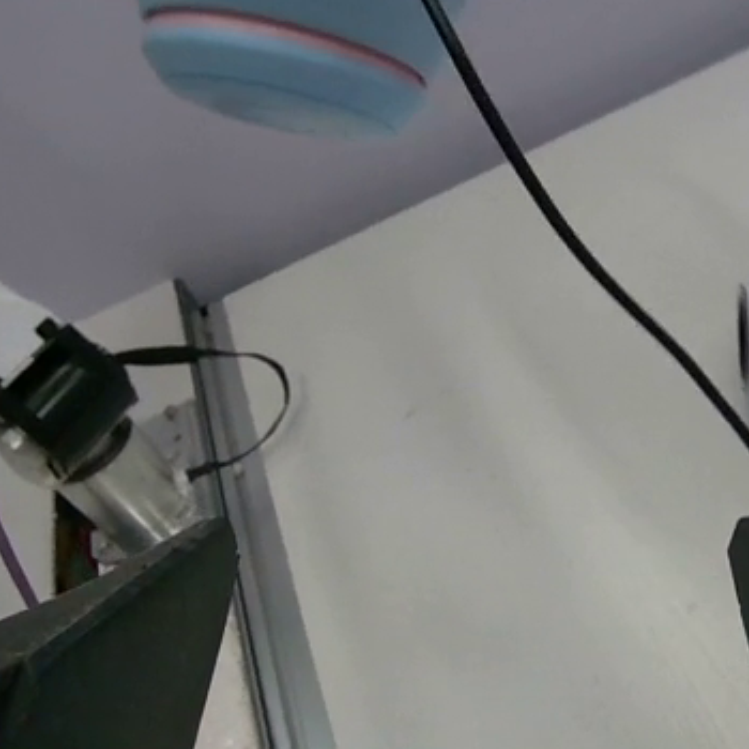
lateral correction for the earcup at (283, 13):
left
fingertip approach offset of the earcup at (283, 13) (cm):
10
